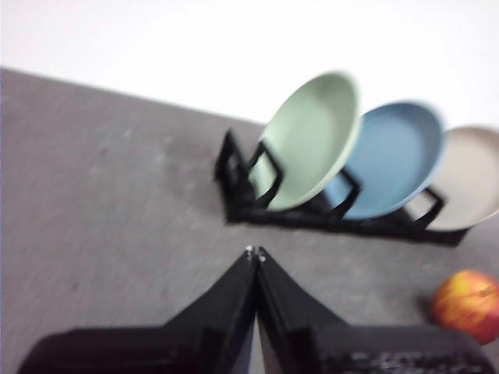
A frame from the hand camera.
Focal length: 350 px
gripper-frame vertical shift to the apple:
16 cm down
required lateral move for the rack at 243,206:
left
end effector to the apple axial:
18 cm
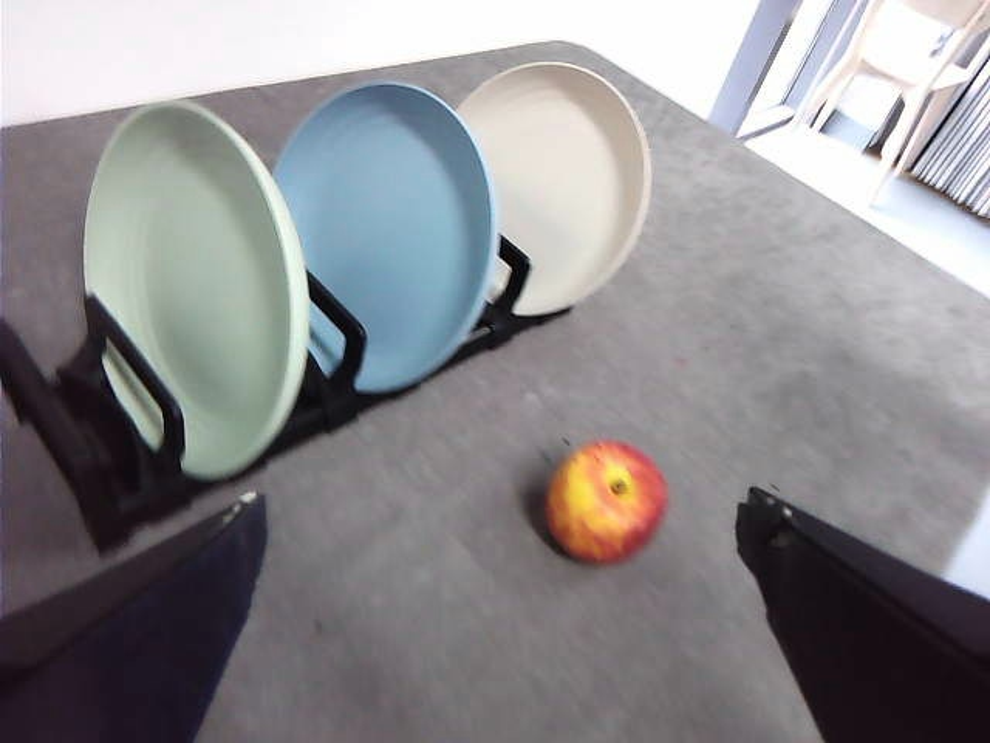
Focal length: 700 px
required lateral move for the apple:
right
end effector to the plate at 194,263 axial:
30 cm
